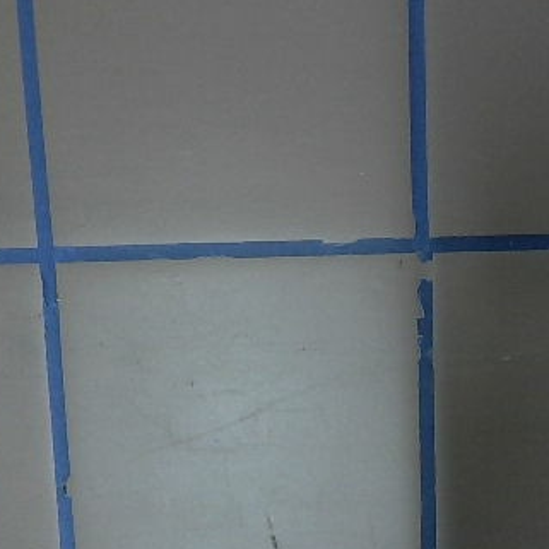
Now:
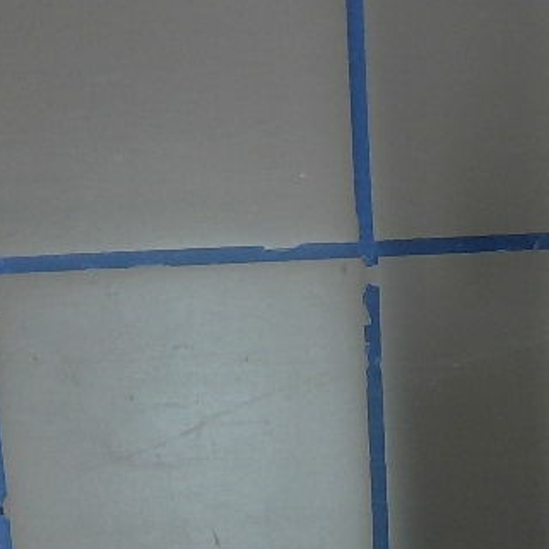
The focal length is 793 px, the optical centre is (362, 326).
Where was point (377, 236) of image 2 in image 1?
[432, 233]
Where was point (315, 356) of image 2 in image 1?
[369, 347]
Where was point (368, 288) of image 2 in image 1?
[422, 282]
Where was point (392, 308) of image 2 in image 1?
[445, 303]
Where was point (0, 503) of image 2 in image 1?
[64, 483]
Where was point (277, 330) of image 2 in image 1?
[334, 322]
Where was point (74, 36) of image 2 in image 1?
[148, 37]
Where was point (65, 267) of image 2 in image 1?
[133, 257]
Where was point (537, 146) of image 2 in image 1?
out of view
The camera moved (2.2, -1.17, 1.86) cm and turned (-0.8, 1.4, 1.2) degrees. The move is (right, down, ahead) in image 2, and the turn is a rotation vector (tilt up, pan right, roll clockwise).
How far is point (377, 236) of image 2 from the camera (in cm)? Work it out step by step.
Same point in image 1: (432, 233)
Lens distortion: small
Corrected for the turn = (432, 233) rotated by (0.8, -1.4, -1.2) degrees = (411, 221)
Parallax in x = 411 - 377 = 34 px
Pixels from centre = 411 - 362 = 49 px
Depth = (focal length * move right - pixels from centre * move ahead) / parallax = (793 * 2.2 - 49 * 1.86) / 34 = (1744.6 - 91.14) / 34 = 1653.46 / 34 = 48.6 cm
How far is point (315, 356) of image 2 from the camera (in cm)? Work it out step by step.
Same point in image 1: (369, 347)
Lens distortion: small
Corrected for the turn = (369, 347) rotated by (0.8, -1.4, -1.2) degrees = (350, 336)
Parallax in x = 350 - 315 = 35 px
Pixels from centre = 350 - 362 = -12 px
Depth = (focal length * move right - pixels from centre * move ahead) / parallax = (793 * 2.2 - (-12) * 1.86) / 35 = (1744.6 - (-22.32)) / 35 = 1766.92 / 35 = 50.5 cm
